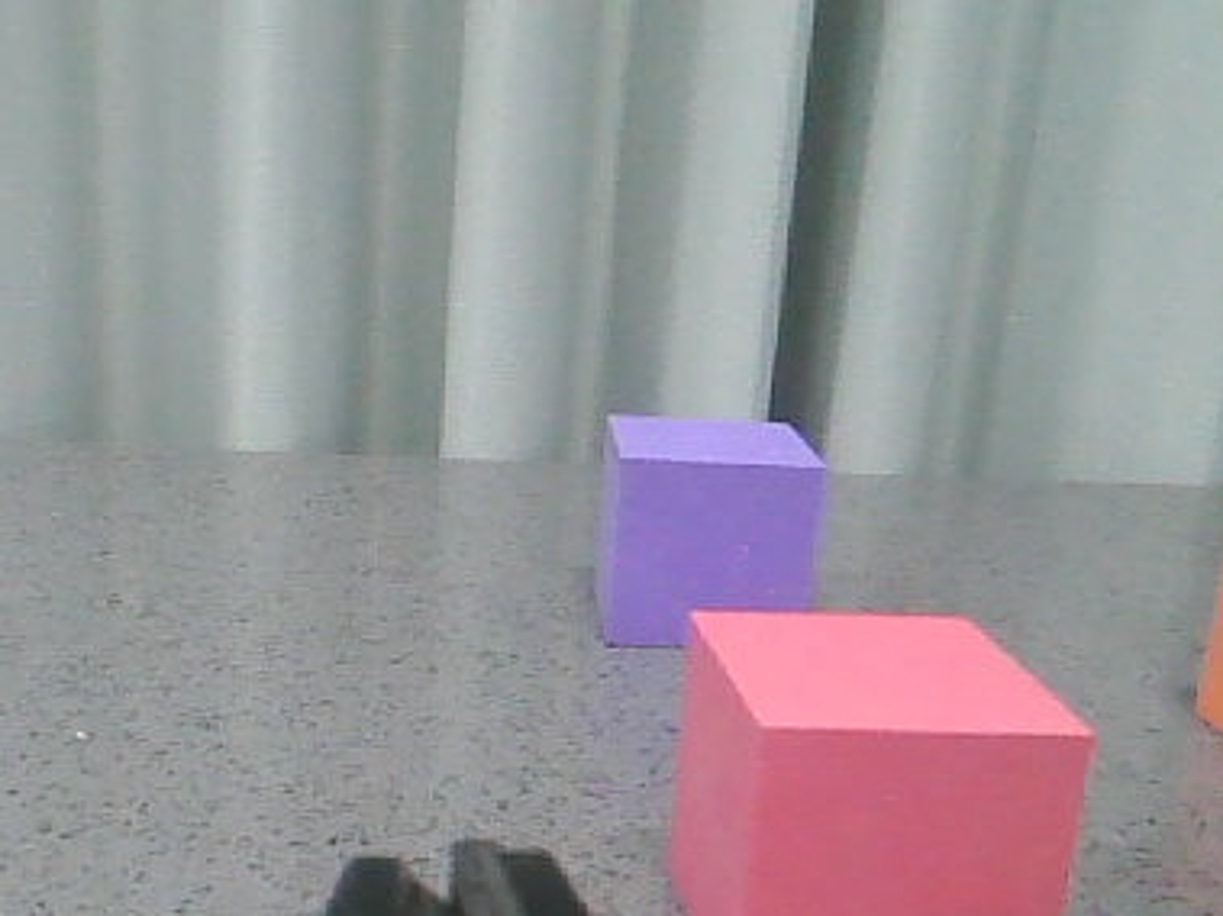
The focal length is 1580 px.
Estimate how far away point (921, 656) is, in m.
0.32
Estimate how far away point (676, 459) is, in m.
0.47
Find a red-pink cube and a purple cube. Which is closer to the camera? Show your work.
Red-pink cube: at (879, 775), depth ≈ 28.3 cm
Purple cube: at (714, 501), depth ≈ 47.3 cm
Comparison: 28.3 < 47.3
Closer to the camera: red-pink cube
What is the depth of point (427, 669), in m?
0.46
